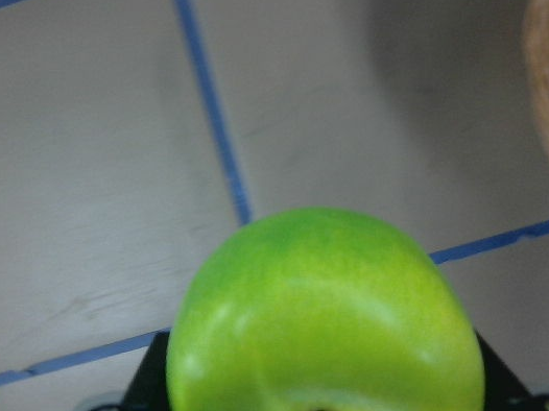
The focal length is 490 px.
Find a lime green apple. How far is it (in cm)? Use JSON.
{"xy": [319, 315], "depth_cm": 10.9}
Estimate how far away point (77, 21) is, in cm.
28.2
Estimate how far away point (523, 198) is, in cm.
32.0
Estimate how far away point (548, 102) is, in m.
0.235
